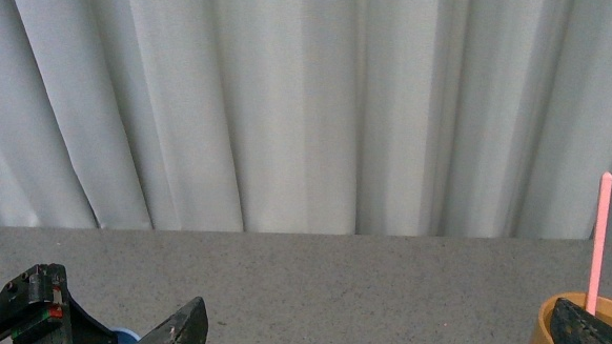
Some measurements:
end effector lateral offset to the chopstick @ (597, 246) (metres): right by 0.189
the chopstick @ (597, 246) depth along approach from the jaw tips (metres): 0.186
